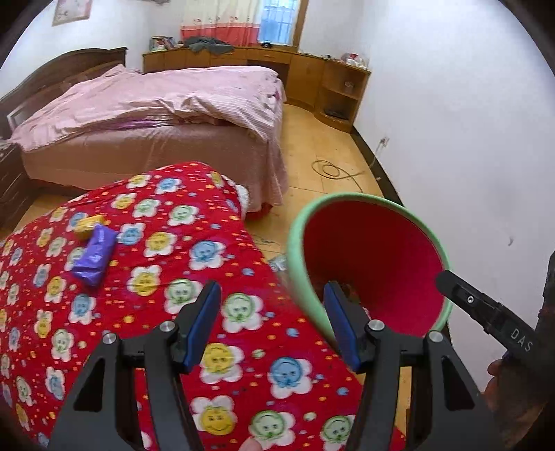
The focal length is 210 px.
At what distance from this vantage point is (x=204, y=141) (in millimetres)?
709

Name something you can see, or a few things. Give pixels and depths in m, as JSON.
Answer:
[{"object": "red quilt", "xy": [254, 340], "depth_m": 0.168}]

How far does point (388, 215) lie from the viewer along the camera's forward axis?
0.318 meters

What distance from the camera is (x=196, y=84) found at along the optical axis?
1020 mm

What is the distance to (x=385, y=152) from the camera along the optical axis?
56.37 inches

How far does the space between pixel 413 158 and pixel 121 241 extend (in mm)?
1457

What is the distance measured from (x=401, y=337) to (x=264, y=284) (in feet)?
0.491

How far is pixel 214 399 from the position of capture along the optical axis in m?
0.126

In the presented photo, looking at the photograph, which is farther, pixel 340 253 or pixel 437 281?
pixel 340 253

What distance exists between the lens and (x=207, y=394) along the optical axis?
128 mm

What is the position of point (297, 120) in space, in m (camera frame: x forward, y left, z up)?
(2.206, -0.251, 1.246)

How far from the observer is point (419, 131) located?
3.320 ft

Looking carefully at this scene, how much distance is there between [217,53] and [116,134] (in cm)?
248.0

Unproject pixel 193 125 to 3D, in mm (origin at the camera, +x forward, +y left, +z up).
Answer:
(700, 310, 393)

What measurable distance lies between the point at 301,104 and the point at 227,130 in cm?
237.3

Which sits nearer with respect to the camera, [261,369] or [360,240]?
[261,369]

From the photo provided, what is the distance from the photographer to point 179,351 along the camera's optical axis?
64 millimetres

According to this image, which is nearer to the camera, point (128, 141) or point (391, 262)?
point (391, 262)
